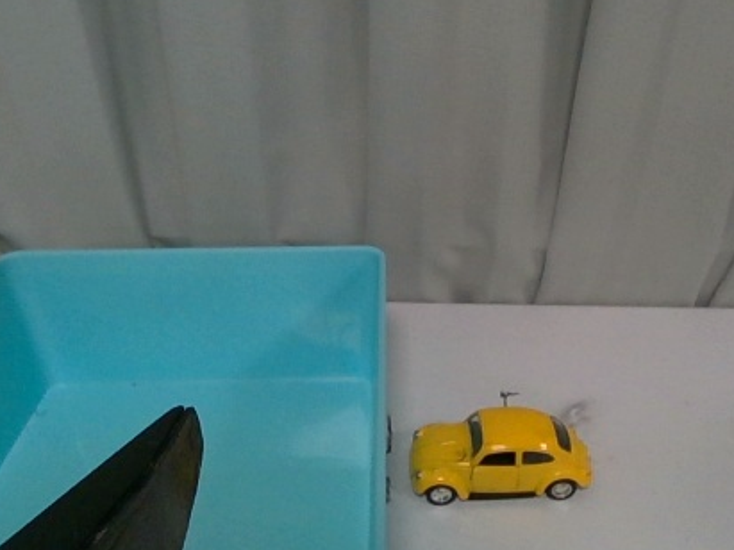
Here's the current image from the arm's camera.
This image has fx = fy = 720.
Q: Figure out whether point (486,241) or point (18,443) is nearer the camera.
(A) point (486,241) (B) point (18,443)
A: (B)
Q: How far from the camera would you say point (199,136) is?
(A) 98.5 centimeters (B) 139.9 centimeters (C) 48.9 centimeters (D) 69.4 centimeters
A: (C)
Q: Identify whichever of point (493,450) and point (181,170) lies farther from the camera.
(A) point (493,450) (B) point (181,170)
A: (B)
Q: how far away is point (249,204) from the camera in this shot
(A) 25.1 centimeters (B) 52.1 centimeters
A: (B)
